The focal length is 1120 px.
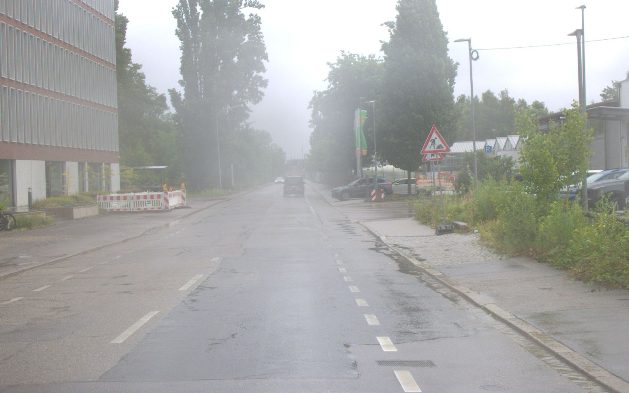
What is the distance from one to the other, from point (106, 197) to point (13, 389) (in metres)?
61.4

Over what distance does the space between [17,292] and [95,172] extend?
60615mm

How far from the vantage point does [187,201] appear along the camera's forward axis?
68.5 m

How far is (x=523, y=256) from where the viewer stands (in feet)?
70.3

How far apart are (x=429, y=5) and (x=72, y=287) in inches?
2207

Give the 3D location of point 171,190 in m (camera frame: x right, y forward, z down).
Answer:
(-8.96, 71.21, -0.11)

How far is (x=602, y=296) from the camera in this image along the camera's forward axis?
14651 mm

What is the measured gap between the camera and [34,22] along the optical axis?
64.1 meters

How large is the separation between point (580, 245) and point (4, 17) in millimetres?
46168

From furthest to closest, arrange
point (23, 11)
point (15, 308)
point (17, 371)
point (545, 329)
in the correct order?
1. point (23, 11)
2. point (15, 308)
3. point (545, 329)
4. point (17, 371)

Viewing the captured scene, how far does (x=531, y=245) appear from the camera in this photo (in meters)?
21.5

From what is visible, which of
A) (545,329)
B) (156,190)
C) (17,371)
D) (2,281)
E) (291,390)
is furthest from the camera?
(156,190)

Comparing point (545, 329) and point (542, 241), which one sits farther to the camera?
point (542, 241)

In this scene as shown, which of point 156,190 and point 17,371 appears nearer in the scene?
point 17,371

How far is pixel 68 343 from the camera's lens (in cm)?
1158

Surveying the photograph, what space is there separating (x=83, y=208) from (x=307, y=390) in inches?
1934

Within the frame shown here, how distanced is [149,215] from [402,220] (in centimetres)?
2480

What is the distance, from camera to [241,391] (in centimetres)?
859

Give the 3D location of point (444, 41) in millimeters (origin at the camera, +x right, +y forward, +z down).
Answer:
(8504, 72327, -9680)

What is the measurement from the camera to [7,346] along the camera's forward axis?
11792mm

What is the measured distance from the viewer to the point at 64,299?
668 inches

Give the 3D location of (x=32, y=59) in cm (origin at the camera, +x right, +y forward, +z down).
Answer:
(-1572, 6298, -744)

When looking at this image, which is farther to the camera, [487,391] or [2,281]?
[2,281]
